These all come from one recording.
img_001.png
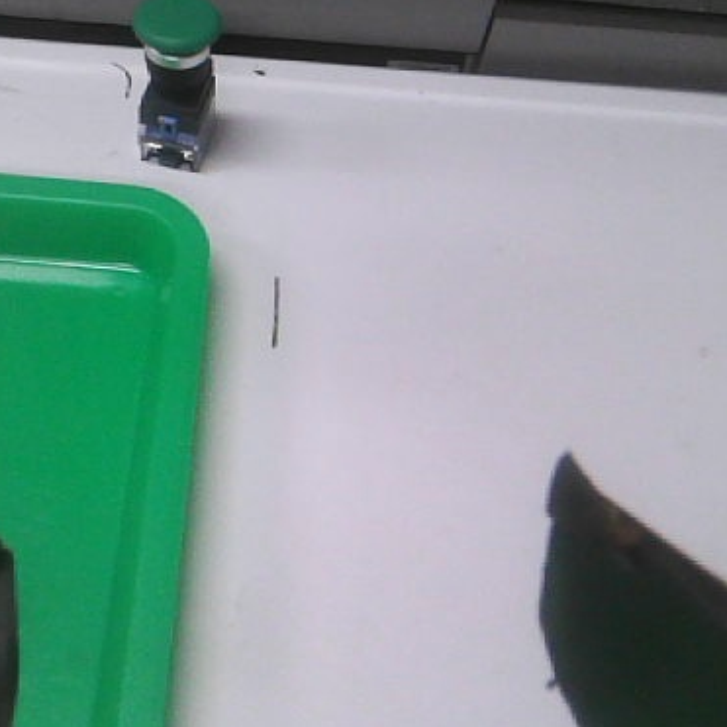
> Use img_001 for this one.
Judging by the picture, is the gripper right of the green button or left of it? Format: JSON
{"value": "right"}
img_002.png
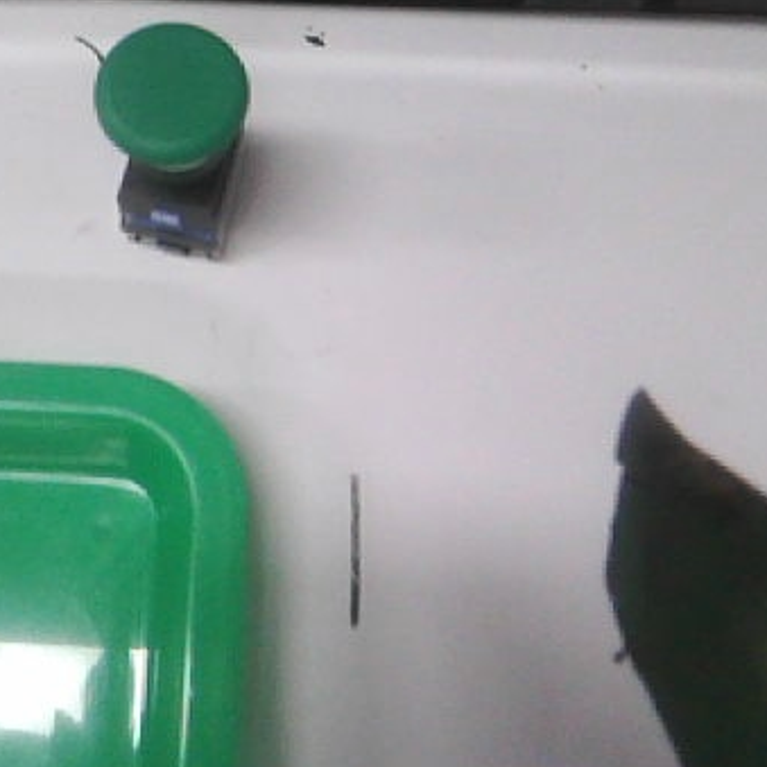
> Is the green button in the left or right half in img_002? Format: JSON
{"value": "left"}
